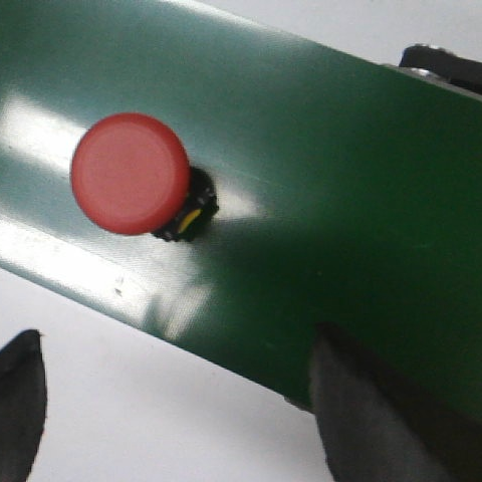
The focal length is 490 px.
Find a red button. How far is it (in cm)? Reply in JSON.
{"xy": [131, 166], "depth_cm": 14.4}
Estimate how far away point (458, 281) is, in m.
0.207
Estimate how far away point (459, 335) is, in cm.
20.6
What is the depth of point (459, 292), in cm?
20.7
